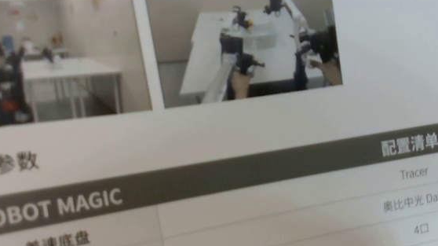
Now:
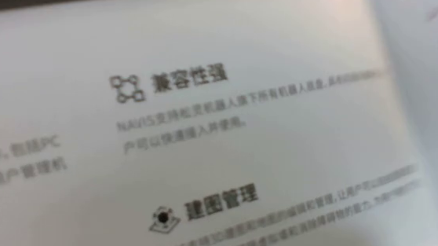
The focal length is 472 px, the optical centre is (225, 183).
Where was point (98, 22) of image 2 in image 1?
out of view
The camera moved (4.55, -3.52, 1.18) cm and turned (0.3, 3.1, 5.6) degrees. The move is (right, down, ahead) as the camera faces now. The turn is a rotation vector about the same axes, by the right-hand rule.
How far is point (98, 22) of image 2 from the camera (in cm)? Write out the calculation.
Same point in image 1: out of view, so can't triangulate
Depth ≈ 12.1 cm
